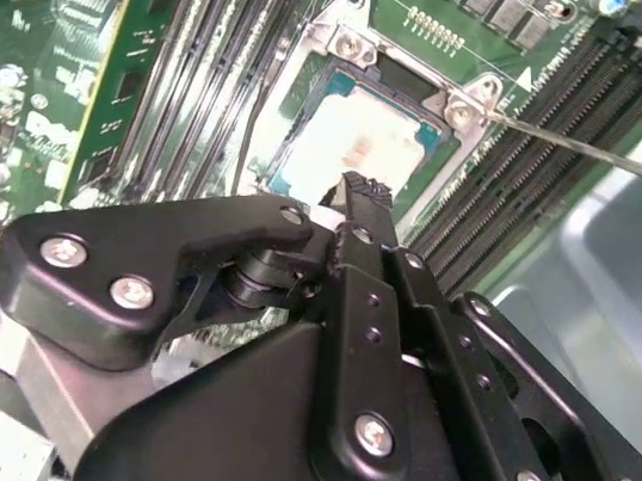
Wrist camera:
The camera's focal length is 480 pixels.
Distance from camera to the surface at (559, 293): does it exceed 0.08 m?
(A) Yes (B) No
(A) Yes
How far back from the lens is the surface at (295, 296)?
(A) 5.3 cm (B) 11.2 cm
(B) 11.2 cm
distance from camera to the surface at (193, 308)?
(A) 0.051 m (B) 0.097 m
(B) 0.097 m
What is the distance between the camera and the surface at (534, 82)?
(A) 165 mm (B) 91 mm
(A) 165 mm
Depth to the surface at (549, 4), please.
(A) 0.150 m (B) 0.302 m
(A) 0.150 m
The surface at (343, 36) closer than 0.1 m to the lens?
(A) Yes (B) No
(B) No
